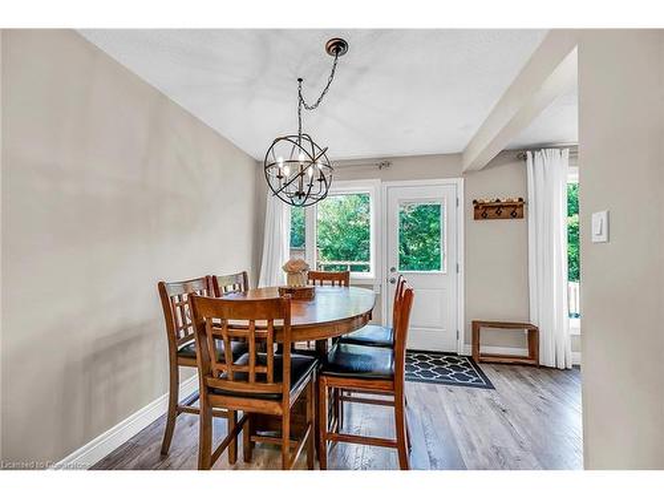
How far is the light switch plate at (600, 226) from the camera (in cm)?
115.2
